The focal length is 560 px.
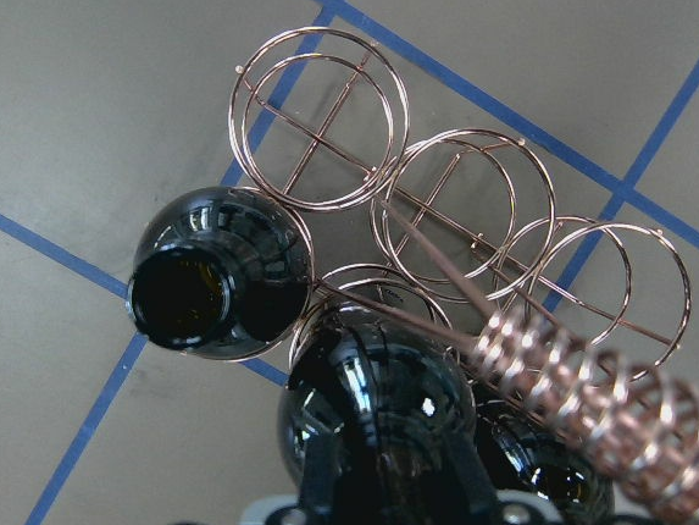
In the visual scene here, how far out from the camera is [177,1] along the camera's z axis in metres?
0.363

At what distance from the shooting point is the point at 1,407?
399mm

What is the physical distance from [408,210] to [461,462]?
0.263m

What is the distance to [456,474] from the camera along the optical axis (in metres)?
0.135

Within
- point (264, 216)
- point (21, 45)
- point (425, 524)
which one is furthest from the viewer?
point (21, 45)

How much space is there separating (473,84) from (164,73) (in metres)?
0.205

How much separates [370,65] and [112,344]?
0.261 metres

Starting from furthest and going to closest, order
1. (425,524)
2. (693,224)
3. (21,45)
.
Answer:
(693,224) → (21,45) → (425,524)

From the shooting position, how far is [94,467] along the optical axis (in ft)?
1.340

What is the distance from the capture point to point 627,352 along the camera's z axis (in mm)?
408

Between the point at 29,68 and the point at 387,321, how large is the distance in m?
0.311

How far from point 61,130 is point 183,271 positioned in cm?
29.0

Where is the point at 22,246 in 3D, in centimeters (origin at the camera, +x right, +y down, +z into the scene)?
(-22.3, -1.1, 38.3)

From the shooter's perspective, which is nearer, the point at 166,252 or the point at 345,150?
the point at 166,252

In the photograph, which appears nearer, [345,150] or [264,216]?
[264,216]

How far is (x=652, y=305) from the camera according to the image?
1.326ft

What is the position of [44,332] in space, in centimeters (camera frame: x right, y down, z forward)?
(-21.2, 4.9, 39.2)

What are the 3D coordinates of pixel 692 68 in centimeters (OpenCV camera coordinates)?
(23.3, -13.2, 38.0)

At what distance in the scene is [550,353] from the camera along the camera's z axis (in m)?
0.202

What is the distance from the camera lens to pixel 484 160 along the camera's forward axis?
0.384 metres

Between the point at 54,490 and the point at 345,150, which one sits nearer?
the point at 345,150

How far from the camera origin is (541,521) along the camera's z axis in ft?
0.363

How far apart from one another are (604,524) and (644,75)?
0.358 m
